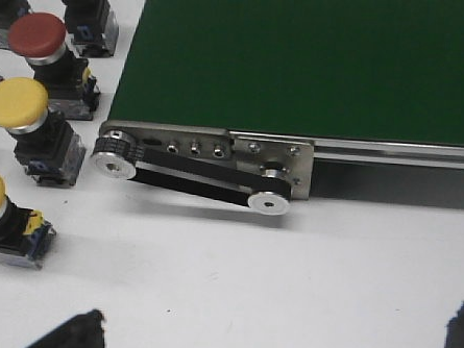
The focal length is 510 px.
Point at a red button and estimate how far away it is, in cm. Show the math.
Location: (38, 33)
Opposite edges: (8, 35), (65, 35)
Size in pixels = 65 - 8 = 57 px
Actual size ≈ 3.6 cm
Distance from the camera = focal length · actual size / size in pixels = 510 · 3.6 / 57 = 32.2 cm
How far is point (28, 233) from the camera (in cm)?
32.0
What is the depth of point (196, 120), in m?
0.309
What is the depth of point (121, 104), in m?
0.316
